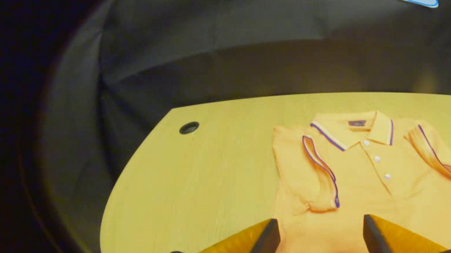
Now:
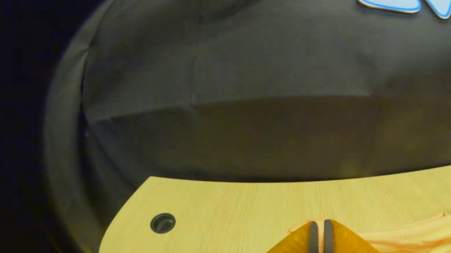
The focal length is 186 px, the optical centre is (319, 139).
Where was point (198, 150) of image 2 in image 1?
[215, 80]
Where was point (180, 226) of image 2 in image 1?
[201, 127]
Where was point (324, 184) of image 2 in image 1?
[298, 96]
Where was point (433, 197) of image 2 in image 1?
[373, 104]
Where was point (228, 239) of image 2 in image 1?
[238, 123]
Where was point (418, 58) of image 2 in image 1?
[359, 17]
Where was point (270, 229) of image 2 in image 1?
[264, 116]
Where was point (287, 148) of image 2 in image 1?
[275, 73]
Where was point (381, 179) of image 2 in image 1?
[337, 94]
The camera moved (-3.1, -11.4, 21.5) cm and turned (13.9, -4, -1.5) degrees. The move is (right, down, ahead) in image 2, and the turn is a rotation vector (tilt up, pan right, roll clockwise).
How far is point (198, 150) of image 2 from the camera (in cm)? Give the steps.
In image 1: (215, 80)
Lens distortion: too large to triangulate
Estimated depth ≈ 32.3 cm
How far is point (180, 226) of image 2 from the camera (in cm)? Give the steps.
In image 1: (201, 127)
Lens distortion: too large to triangulate
Estimated depth ≈ 21.6 cm
